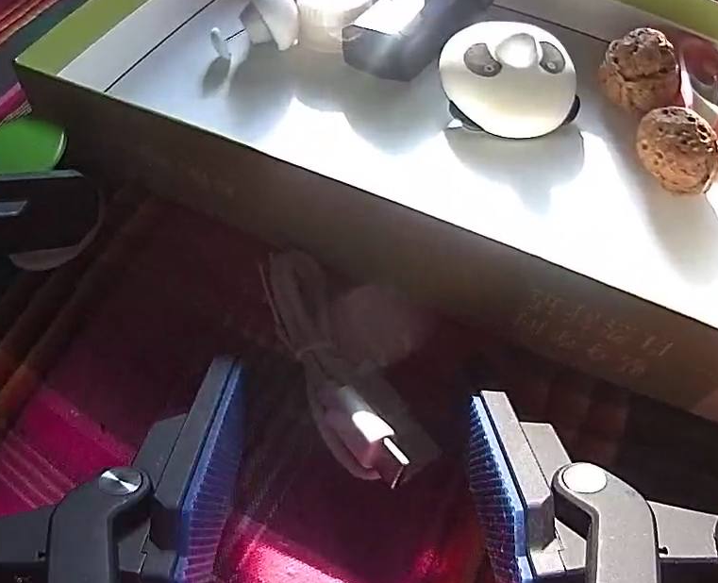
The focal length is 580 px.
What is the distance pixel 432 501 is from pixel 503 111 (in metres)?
0.11

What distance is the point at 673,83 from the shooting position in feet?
0.53

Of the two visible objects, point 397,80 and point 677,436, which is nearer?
point 677,436

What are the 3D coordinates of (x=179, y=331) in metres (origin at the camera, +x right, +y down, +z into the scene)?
(-0.043, 0.010, 0.137)

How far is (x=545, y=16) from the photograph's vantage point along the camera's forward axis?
201 millimetres

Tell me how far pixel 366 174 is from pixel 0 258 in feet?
0.36

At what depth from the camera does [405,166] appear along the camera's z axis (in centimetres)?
16.4

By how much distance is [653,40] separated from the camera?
6.20 inches

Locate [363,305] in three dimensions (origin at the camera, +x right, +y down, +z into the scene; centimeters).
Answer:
(0.1, 0.3, 14.0)

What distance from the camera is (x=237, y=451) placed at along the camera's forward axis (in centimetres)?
10.8

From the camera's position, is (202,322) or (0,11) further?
(0,11)

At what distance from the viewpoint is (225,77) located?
0.602ft

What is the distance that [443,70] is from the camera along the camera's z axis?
16.8cm

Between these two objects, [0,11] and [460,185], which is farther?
[0,11]

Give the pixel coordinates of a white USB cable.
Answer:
(349, 401)

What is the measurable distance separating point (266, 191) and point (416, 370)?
0.05 metres

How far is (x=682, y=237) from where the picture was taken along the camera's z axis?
0.497 feet

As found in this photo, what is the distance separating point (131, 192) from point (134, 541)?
111 millimetres
